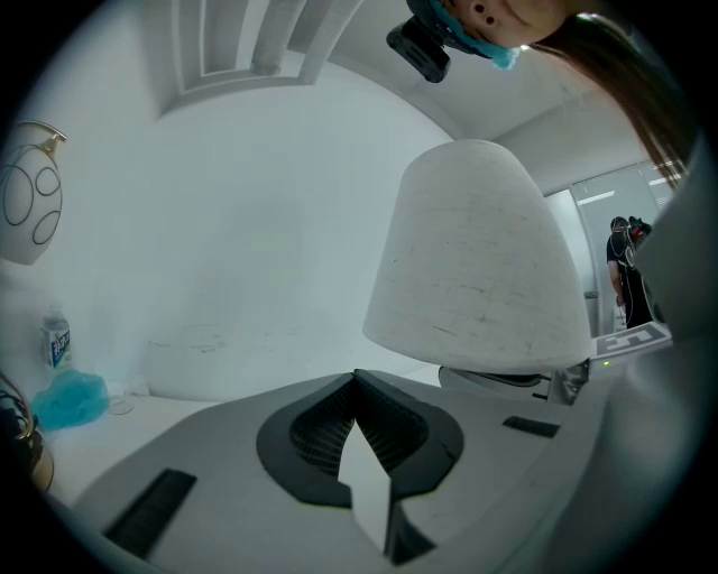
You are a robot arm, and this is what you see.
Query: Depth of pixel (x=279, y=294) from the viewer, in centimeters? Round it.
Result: The depth is 36cm.
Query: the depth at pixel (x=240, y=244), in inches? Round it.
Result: The depth is 13in.
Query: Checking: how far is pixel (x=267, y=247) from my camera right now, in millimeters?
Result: It's roughly 356mm from the lens.
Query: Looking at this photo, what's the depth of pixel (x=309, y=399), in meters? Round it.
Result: Approximately 0.07m.
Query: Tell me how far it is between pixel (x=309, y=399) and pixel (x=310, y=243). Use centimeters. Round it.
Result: Approximately 39cm.
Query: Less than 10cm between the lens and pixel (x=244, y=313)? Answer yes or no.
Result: No.
